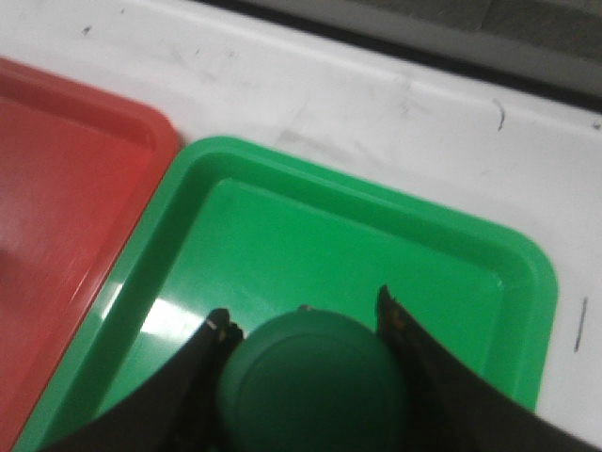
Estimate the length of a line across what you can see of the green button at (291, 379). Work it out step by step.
Real size ≈ 3.5 cm
Edges: (219, 379), (402, 379)
Size in pixels = 402 - 219 = 183 px
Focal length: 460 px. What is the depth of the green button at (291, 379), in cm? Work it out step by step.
Distance = focal length · real size / size in pixels = 460 · 3.5 / 183 = 8.8 cm
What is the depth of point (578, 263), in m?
0.317
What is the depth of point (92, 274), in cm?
29.1
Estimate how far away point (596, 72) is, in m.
0.328
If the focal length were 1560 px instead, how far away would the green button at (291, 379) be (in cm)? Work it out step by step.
Distance = focal length · real size / size in pixels = 1560 · 3.5 / 183 = 29.8 cm
